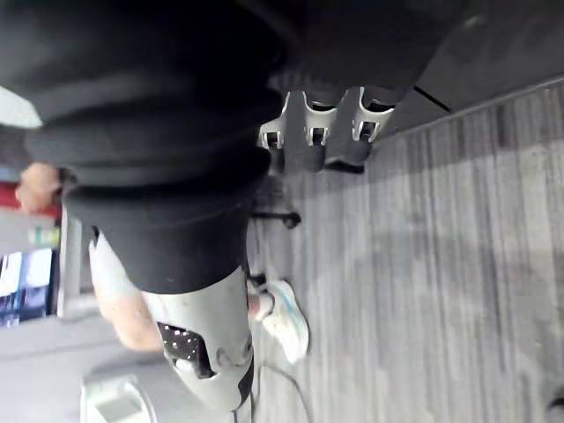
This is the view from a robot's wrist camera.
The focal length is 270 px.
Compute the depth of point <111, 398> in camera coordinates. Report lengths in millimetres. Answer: 1268 mm
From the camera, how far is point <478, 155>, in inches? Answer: 23.9 in
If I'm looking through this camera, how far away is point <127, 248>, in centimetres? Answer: 6.1 cm
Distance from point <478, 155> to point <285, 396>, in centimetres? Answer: 98.9 cm
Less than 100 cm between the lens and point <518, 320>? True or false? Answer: true
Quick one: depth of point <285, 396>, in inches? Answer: 39.0 in
